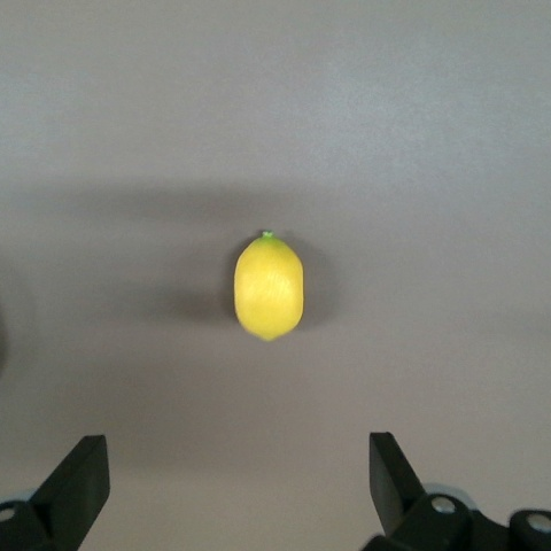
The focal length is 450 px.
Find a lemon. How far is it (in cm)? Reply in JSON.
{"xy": [268, 280], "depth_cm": 35.9}
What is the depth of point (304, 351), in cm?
43.1
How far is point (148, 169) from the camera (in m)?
0.397
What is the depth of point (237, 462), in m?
0.468
